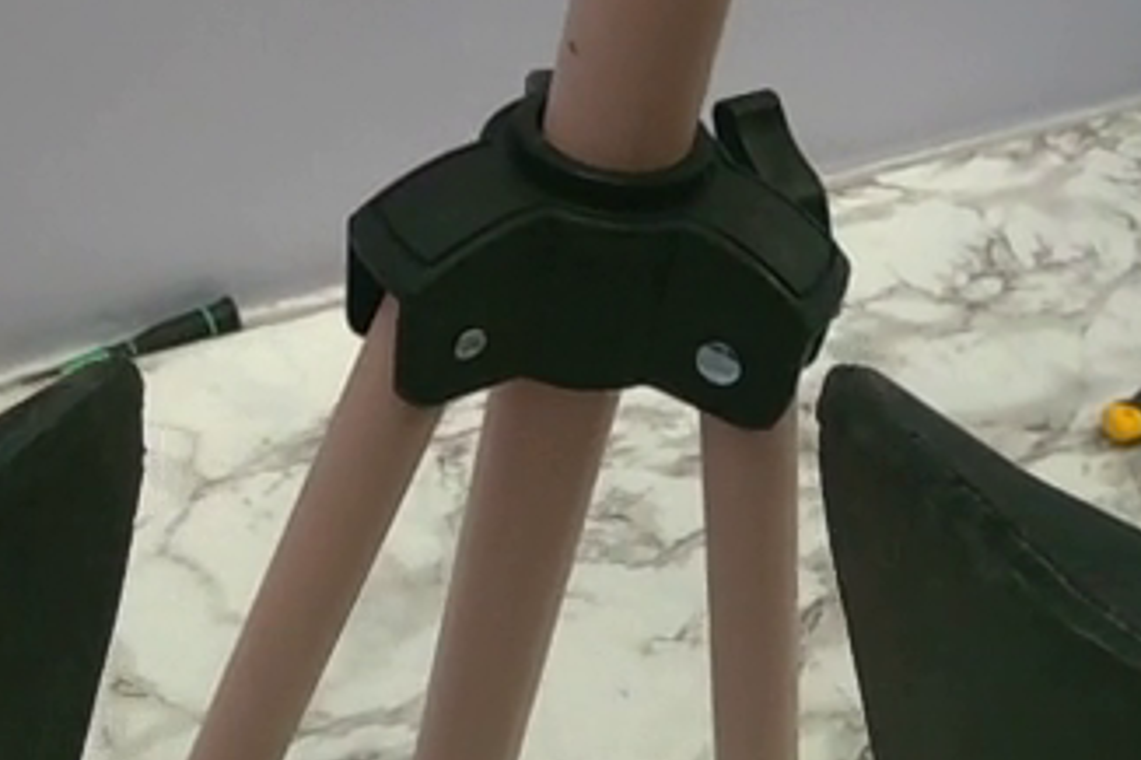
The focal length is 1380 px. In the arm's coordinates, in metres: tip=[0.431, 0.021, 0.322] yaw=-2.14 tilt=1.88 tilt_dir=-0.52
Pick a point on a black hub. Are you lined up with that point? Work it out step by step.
Black hub: pixel (603, 281)
Where the gripper would land, going straight down: below the image
Error right in the image: about 0.014 m
Error up in the image: about 0.022 m
Image right, in the arm's axes = (cos(yaw), sin(yaw)) = (cos(-2.14), sin(-2.14)) = (-0.539, -0.842)
Image up, in the arm's axes = (-sin(yaw), cos(yaw)) = (0.842, -0.539)
Move = error right * image right + error up * image up = 0.014 * (-0.539, -0.842) + 0.022 * (0.842, -0.539) = (0.011, -0.024) m
New position = tip + move = (0.431, 0.021) + (0.011, -0.024) = (0.442, -0.003) m
Distance to move = sqrt(0.011^2 + (-0.024)^2) = 0.026 m
Lined up (within 0.02 m)? 0.026 >= 0.02, so no
